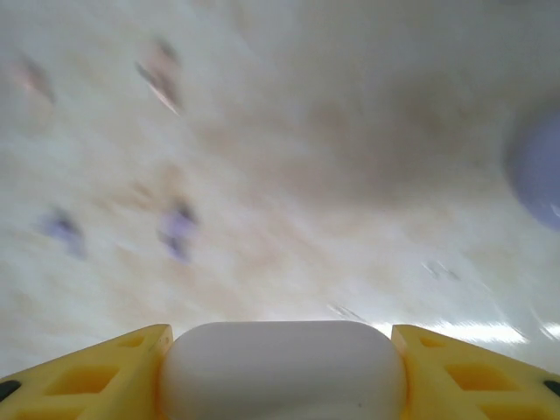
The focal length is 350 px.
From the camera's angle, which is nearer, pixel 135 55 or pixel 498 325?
pixel 498 325

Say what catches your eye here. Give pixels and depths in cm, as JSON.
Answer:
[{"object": "purple case", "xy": [538, 166], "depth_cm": 14.0}, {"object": "white charging case", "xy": [283, 360], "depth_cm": 7.0}]

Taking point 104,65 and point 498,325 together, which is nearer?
point 498,325

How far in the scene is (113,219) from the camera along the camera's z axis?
22.6 cm

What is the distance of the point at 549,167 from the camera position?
5.46 inches

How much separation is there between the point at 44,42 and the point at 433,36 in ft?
0.765

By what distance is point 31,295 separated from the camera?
271 millimetres

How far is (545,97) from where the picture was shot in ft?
0.446

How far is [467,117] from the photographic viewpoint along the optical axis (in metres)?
0.146

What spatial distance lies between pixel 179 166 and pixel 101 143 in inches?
2.40

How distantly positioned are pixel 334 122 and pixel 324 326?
0.113 metres

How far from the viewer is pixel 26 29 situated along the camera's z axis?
223mm

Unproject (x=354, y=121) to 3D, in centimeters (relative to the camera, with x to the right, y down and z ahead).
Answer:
(3.5, -4.4, 16.3)

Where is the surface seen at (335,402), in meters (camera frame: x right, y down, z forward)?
(0.011, 0.037, 0.068)

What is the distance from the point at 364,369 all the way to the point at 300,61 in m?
0.143

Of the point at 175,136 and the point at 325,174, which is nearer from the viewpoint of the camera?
the point at 325,174

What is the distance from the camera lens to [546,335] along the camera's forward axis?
0.150 m

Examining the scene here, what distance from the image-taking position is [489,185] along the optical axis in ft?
0.486
